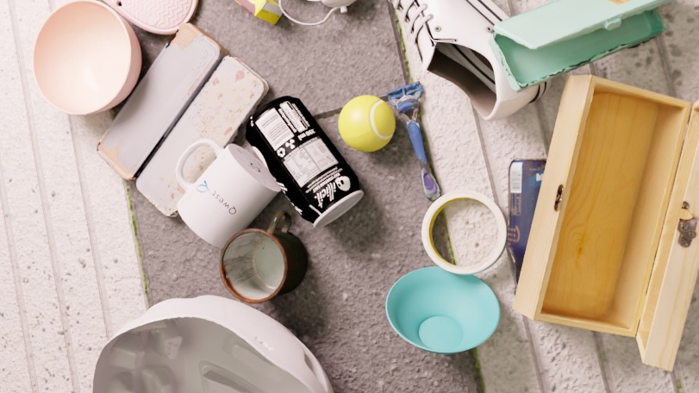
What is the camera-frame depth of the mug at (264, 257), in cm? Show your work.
Opposite edges: (223, 283), (302, 242)
Real size across the line of sight ≈ 10.5 cm
Size in pixels = √((302 - 223)² + (283 - 242)²) = 89 px
Focal length ≈ 790 px
Depth = focal length · real size / size in pixels = 790 · 10.5 / 89 = 93.2 cm
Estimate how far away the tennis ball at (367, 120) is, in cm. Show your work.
Opposite edges: (337, 123), (396, 123)
Real size across the line of sight ≈ 6.8 cm
Size in pixels = 396 - 337 = 59 px
Depth = focal length · real size / size in pixels = 790 · 6.8 / 59 = 91.1 cm
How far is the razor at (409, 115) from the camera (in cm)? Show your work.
Opposite edges: (397, 88), (440, 194)
Real size across the line of sight ≈ 13.3 cm
Size in pixels = √((440 - 397)² + (194 - 88)²) = 114 px
Depth = focal length · real size / size in pixels = 790 · 13.3 / 114 = 92.2 cm
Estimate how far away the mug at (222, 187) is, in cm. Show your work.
Opposite edges: (252, 152), (185, 223)
Real size across the line of sight ≈ 11.9 cm
Size in pixels = √((252 - 185)² + (223 - 152)²) = 98 px
Depth = focal length · real size / size in pixels = 790 · 11.9 / 98 = 95.9 cm
